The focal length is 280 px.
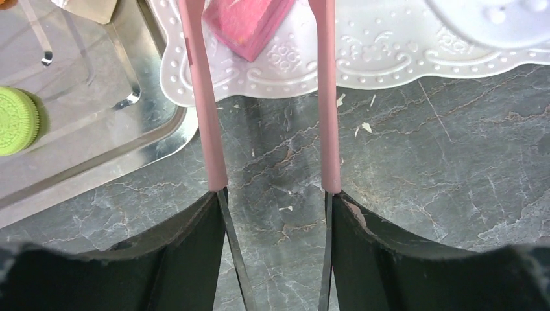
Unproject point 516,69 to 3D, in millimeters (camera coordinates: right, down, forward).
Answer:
(149, -55, 175)

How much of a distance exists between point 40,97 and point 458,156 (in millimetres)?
277

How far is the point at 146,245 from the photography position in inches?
2.94

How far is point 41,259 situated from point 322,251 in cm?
17.1

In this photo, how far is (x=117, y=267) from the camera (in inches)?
1.83

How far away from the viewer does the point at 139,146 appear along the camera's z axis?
6.93 inches

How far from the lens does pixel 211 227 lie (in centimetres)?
11.0

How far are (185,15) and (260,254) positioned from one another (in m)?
0.147

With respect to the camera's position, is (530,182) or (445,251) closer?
(445,251)

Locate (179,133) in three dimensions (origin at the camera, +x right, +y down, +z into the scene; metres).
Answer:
(-0.061, -0.014, 0.173)

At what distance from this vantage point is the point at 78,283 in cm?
4.2

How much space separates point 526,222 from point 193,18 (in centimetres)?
23.2

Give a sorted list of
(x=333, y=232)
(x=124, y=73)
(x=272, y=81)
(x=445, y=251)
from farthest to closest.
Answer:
(x=124, y=73) > (x=272, y=81) > (x=333, y=232) > (x=445, y=251)

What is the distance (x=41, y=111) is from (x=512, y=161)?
0.310 m

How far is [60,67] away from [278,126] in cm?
14.8

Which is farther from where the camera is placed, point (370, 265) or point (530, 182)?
point (530, 182)

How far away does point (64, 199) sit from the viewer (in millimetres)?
178

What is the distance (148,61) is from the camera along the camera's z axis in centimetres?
18.0

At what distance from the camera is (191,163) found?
0.185 meters

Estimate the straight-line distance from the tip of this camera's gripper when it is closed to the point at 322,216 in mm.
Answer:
52

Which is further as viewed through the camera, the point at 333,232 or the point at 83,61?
the point at 83,61

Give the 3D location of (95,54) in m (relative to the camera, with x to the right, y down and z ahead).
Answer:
(-0.120, -0.067, 0.181)

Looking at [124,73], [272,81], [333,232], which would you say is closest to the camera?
[333,232]

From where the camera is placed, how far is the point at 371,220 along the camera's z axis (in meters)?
0.097

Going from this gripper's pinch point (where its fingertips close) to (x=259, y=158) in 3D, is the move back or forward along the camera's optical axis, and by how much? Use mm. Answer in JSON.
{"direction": "forward", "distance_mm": 35}

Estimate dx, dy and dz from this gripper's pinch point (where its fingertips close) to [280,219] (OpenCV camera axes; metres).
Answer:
(0.003, 0.023, 0.037)

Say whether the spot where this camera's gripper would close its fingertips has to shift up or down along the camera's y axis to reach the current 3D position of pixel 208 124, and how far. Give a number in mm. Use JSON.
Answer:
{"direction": "up", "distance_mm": 33}
